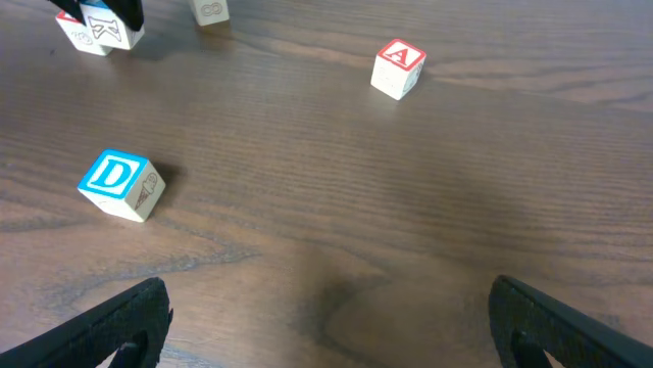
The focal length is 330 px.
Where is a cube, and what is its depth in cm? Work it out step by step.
Position in the image: (120, 184)
Endpoints: (105, 211), (144, 157)
Apparent span = sqrt((144 - 105)**2 + (211 - 157)**2) = 67 px
Physical span ~ 4.1 cm
Depth = focal length * physical span / apparent span = 330 * 4.1 / 67 = 20.2 cm
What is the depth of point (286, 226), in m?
0.214
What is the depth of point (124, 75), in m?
0.276
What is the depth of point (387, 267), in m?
0.203
